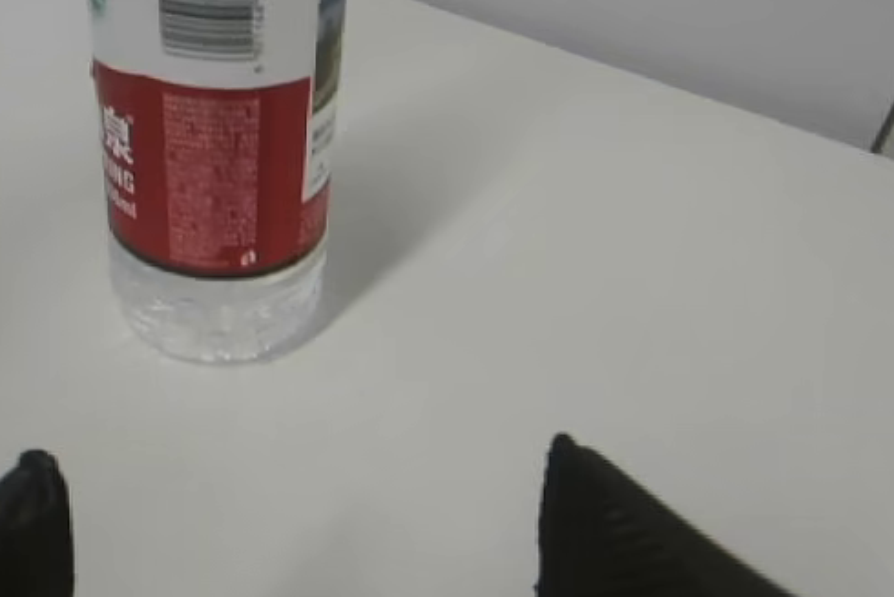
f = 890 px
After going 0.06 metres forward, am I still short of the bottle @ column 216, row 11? Yes.
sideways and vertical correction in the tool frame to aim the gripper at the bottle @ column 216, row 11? 0.7 inches left / 2.1 inches up.
